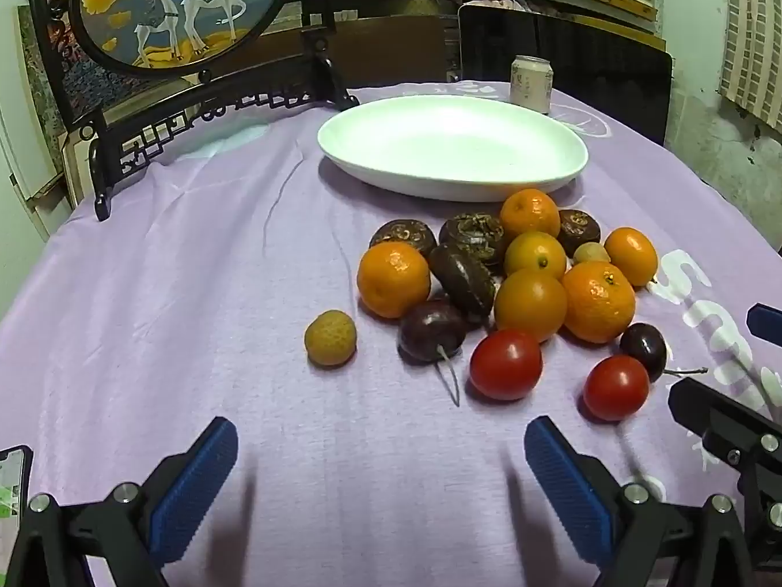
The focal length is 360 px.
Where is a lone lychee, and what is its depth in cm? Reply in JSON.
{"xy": [329, 337], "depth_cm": 15.7}
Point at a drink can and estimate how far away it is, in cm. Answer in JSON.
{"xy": [532, 85], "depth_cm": 40.1}
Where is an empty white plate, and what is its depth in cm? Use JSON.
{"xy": [452, 145], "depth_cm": 32.9}
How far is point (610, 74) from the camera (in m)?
1.223
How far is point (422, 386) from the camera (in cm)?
15.9
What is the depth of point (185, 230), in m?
0.261
